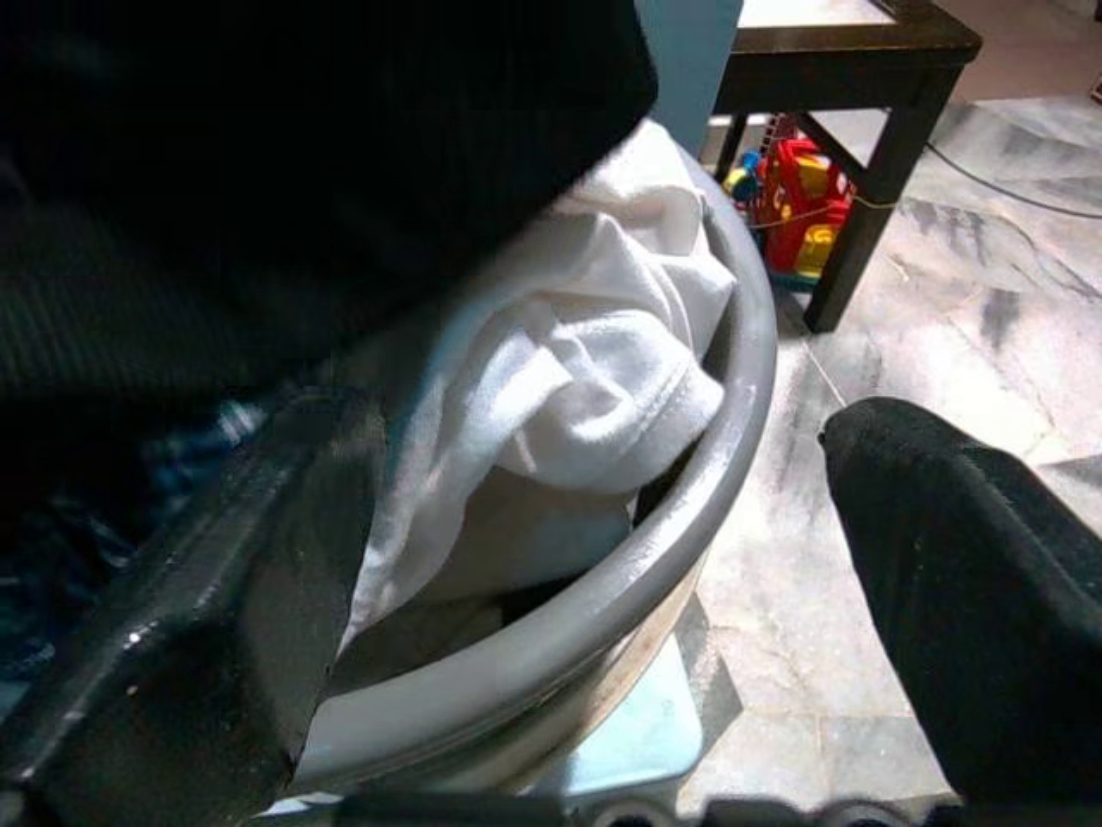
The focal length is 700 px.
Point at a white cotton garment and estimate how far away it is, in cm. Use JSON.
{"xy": [563, 379], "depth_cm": 14.5}
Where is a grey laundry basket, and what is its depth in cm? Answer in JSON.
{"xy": [469, 722], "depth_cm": 12.3}
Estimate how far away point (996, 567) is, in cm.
6.6
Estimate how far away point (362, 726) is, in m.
0.12
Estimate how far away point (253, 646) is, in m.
0.06
